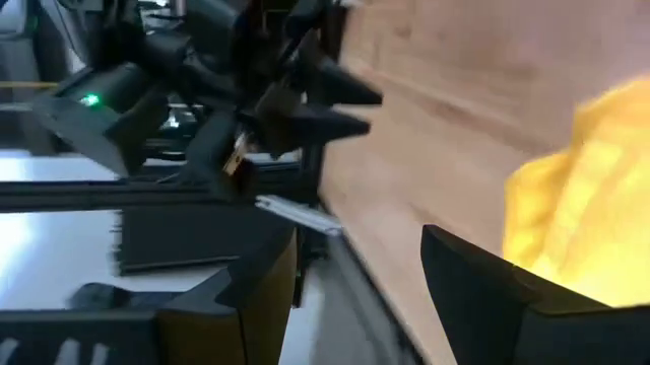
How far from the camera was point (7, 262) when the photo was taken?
2411mm

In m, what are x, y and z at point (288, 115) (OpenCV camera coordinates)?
(-0.028, -0.046, 0.221)

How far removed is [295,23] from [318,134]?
8.9cm

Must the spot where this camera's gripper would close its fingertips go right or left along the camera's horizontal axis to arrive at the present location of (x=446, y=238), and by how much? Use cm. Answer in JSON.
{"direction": "right", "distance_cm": 2.2}

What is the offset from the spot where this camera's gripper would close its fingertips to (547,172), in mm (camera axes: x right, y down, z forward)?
(113, -25, 77)

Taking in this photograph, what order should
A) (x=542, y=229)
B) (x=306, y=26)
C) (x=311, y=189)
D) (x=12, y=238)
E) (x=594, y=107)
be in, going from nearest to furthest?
(x=594, y=107), (x=542, y=229), (x=306, y=26), (x=311, y=189), (x=12, y=238)

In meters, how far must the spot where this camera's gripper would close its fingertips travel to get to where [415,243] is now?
0.232

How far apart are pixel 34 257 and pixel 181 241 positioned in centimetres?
106.9

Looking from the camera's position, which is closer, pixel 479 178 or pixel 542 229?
pixel 542 229

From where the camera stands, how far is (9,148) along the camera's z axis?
2.511 meters

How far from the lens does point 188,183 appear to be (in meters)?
0.524

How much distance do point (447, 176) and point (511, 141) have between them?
0.068 metres

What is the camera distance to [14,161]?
251.2 cm

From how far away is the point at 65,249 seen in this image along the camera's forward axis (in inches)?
100.61

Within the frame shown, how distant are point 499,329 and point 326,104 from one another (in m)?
0.202

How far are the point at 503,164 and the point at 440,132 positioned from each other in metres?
0.073

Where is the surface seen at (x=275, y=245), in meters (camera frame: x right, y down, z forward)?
(-0.015, 0.016, 0.087)

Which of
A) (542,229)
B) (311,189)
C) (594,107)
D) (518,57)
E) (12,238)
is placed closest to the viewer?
(594,107)

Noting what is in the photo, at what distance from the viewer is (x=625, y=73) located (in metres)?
0.162

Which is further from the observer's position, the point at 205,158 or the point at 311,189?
the point at 311,189

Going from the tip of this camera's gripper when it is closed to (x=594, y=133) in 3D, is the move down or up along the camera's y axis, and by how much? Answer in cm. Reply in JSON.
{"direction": "up", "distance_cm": 4.5}

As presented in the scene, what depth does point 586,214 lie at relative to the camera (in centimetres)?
17.2

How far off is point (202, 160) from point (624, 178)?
228 millimetres

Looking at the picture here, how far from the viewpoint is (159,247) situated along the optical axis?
2.598m

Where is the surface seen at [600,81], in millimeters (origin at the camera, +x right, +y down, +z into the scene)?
(142, -54, 172)

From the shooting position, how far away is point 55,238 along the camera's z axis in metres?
2.564

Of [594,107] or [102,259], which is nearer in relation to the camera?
[594,107]
